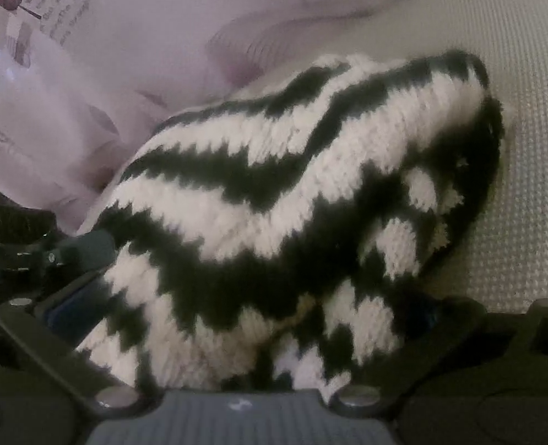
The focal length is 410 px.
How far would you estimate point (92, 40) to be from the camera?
453mm

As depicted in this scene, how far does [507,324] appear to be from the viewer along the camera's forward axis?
77 mm

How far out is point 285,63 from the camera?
421 millimetres

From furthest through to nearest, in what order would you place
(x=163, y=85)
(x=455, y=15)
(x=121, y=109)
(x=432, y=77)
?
(x=121, y=109), (x=163, y=85), (x=455, y=15), (x=432, y=77)

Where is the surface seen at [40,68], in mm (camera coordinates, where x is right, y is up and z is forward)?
(-427, 275, 622)

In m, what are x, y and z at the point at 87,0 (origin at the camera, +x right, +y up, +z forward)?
(-0.222, 0.261, 0.399)

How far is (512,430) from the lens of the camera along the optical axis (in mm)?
48

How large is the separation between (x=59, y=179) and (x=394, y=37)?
867 millimetres

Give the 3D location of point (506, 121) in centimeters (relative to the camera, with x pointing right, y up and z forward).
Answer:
(10.3, 4.0, 15.4)

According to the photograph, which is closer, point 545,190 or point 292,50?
point 545,190

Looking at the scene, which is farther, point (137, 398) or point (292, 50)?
point (292, 50)

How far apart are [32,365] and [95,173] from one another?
34.46 inches

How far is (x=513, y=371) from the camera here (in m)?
0.060

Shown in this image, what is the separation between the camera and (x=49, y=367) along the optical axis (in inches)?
2.43

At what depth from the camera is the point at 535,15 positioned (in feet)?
0.557

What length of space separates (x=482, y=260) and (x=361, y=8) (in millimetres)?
284

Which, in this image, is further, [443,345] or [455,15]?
[455,15]

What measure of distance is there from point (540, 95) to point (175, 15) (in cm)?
38.6

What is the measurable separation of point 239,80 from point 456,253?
394mm

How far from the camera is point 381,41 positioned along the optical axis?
0.276m

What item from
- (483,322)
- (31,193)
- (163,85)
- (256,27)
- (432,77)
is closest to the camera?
(483,322)

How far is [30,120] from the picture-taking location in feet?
2.395

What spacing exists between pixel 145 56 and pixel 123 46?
0.109 ft
